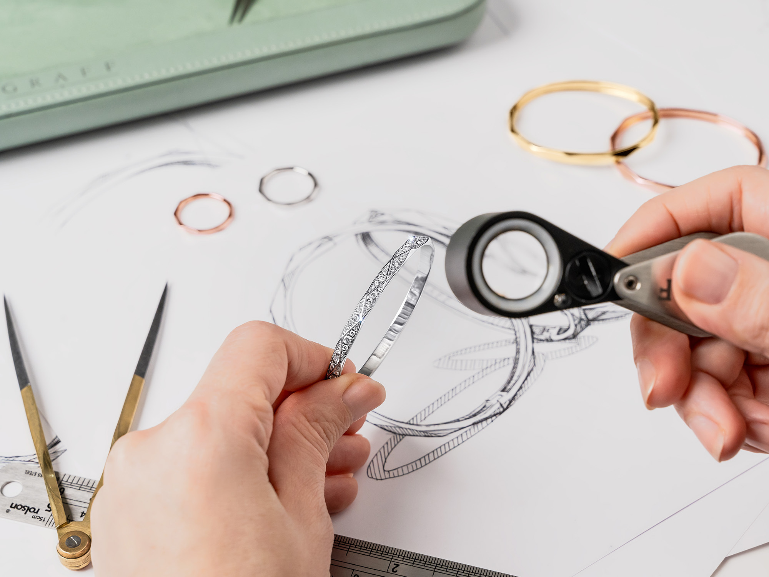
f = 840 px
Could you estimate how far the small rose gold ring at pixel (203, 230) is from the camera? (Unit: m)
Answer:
0.312 meters
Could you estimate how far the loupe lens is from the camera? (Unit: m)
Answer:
0.298 meters
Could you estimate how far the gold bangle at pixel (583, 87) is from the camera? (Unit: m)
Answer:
0.356 meters
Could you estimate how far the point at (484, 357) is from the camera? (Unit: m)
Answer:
0.278 meters
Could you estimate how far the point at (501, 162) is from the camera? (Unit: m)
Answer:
0.329 meters
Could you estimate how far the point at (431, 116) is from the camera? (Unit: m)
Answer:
0.348 meters
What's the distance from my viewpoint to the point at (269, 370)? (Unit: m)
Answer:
0.220 meters
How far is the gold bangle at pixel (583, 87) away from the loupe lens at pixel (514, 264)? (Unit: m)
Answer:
0.103 meters
